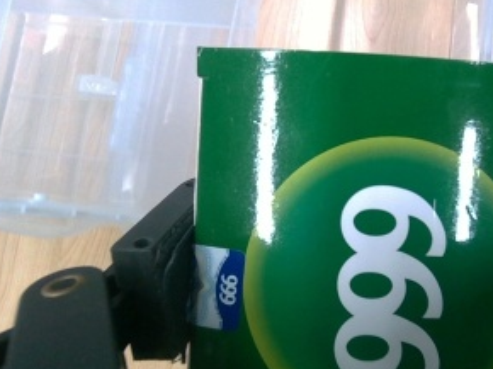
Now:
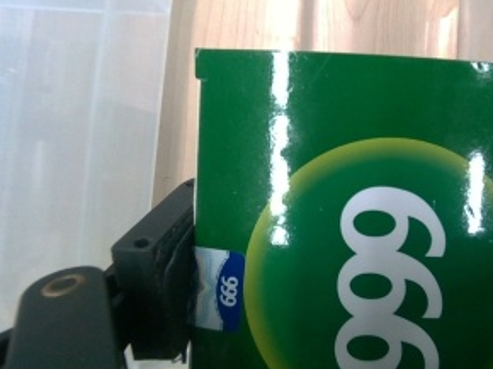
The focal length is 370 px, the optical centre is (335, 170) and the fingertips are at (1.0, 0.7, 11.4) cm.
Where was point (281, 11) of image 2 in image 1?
[316, 33]
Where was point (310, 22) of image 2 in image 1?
[337, 42]
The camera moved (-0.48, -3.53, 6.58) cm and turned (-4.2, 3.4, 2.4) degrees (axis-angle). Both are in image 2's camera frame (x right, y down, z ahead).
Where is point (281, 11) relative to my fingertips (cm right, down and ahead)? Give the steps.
Match in image 1: (316, 33)
Lens distortion: small
Without the rotation = (316, 33) rotated by (4.2, -3.4, -2.4) degrees = (286, 2)
Shift in y = 2 − 11 = -9 px, too small to triangulate
Depth by eye ≈ 22.2 cm
Right of the camera = (x − centre x) × depth / focal length = (281 − 335) × 22.2 / 370 = -3.2 cm
Down from the camera = (y − centre y) × depth / focal length = (11 − 170) × 22.2 / 370 = -9.5 cm
Offset = (right, down, depth) − fingertips = (-3.2, -9.5, 22.2) − (1.0, 0.7, 11.4) = (-4.2, -10.2, 10.8) cm
Between the fingers? no
